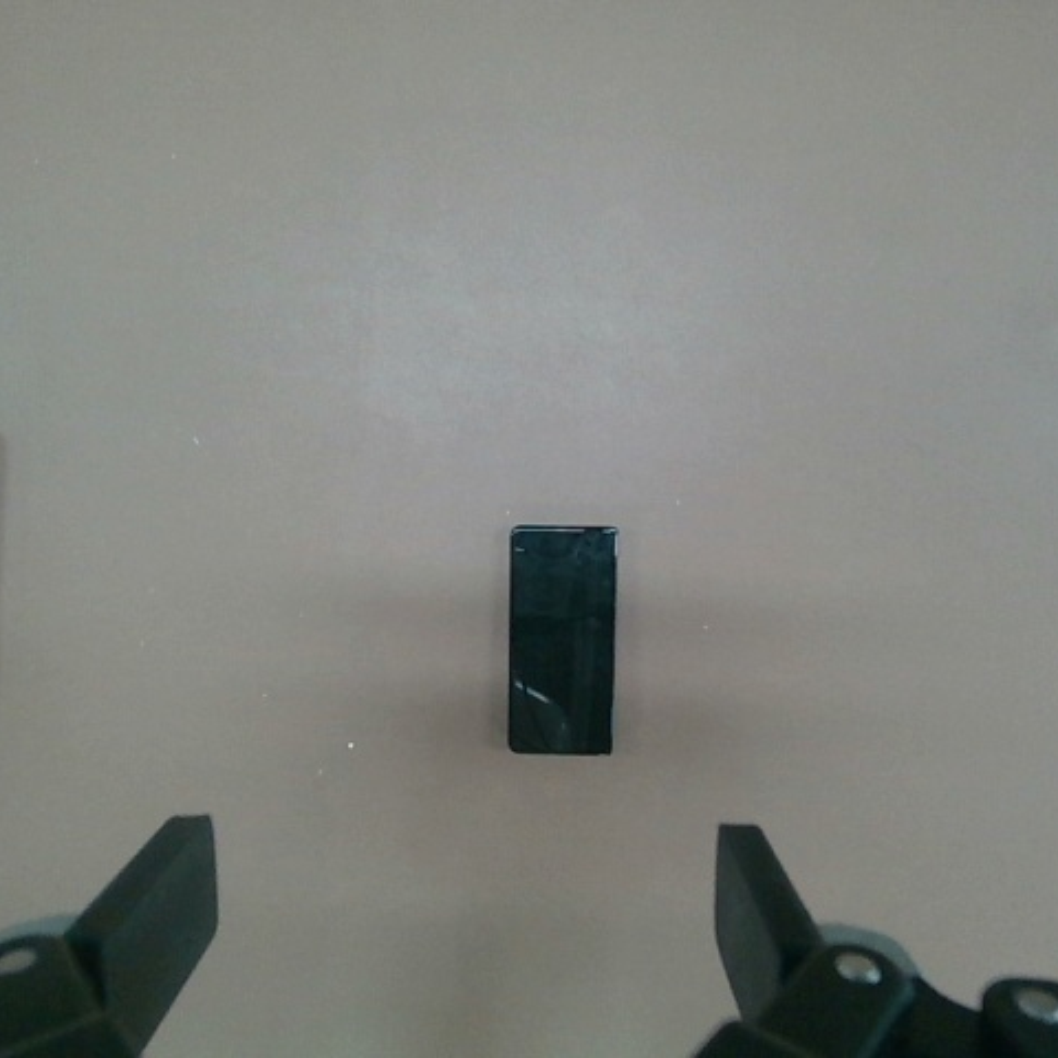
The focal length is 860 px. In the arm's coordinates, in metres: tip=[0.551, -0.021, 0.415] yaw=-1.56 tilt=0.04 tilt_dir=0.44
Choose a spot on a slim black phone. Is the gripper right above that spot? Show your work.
Slim black phone: pixel (560, 563)
Where the gripper would land: (518, 572)
Offset right in the image ~ 0.028 m
Offset up in the image ~ 0.007 m
Image right, in the arm's axes = (cos(yaw), sin(yaw)) = (cos(-1.56), sin(-1.56)) = (0.011, -1.000)
Image up, in the arm's axes = (-sin(yaw), cos(yaw)) = (1.000, 0.011)
Move = offset right * image right + offset up * image up = 0.028 * (0.011, -1.000) + 0.007 * (1.000, 0.011) = (0.007, -0.028) m
Target = tip + move = (0.551, -0.021) + (0.007, -0.028) = (0.558, -0.049) m
Length of the move = sqrt(0.007**2 + (-0.028)**2) = 0.029 m
Lined up (within 0.02 m)? 0.029 >= 0.02, so no
